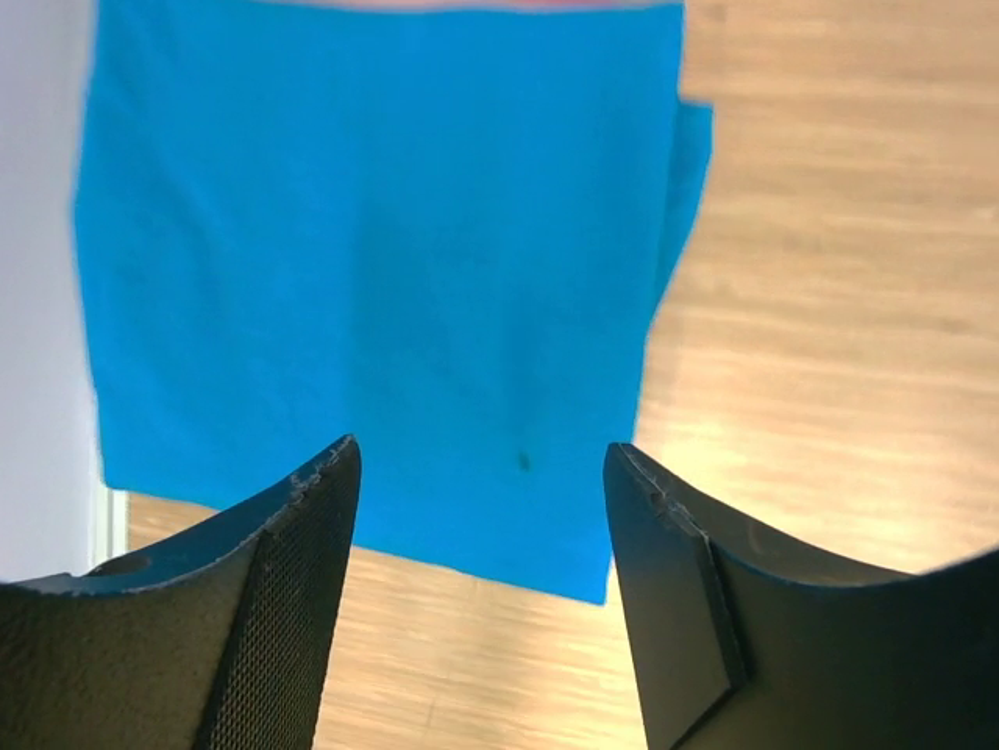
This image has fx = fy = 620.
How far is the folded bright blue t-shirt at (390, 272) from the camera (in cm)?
24.4
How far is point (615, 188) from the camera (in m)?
0.21
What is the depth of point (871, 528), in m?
0.26
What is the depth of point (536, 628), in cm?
29.8
